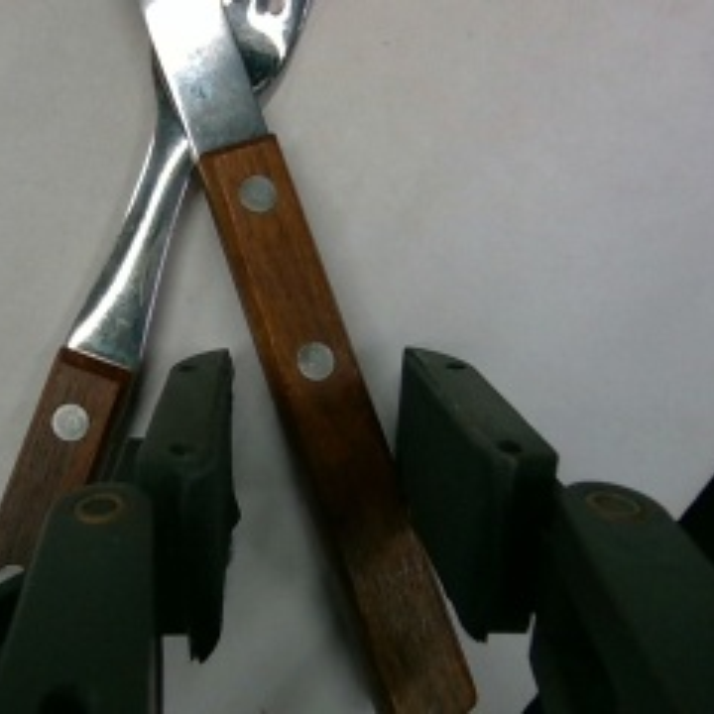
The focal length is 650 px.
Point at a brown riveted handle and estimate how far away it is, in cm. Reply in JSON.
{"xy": [266, 239], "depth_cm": 10.1}
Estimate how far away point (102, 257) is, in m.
0.11
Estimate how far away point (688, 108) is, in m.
0.11
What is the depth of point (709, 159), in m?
0.11
